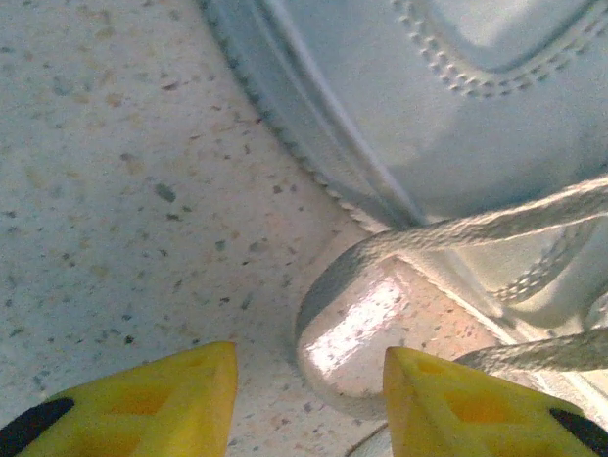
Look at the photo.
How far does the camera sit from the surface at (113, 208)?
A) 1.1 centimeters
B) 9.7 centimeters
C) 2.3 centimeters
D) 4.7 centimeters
B

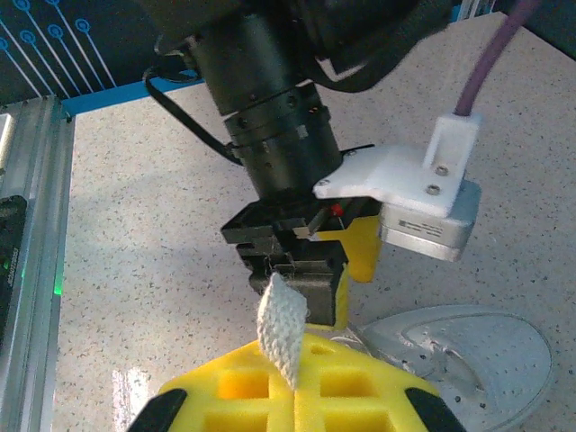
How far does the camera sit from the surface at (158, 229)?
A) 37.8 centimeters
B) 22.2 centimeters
A

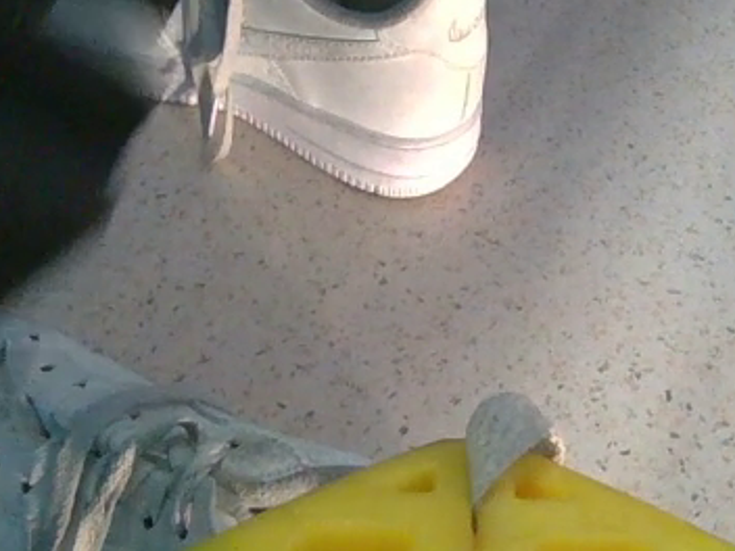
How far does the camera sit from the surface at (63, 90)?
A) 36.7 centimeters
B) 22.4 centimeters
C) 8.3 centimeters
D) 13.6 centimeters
C

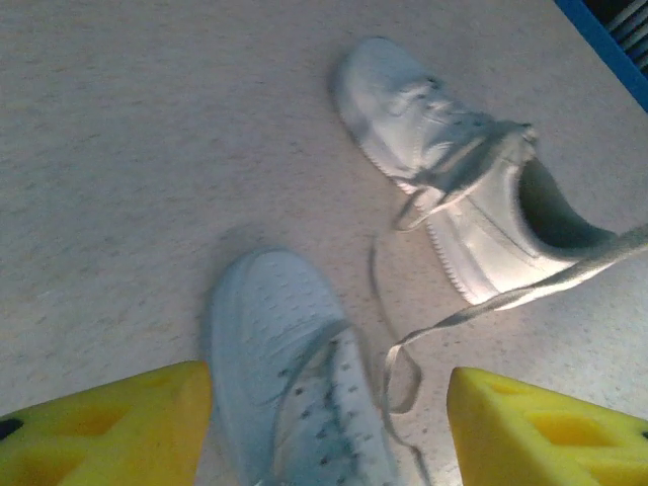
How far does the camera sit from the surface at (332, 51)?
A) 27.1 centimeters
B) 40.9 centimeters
B

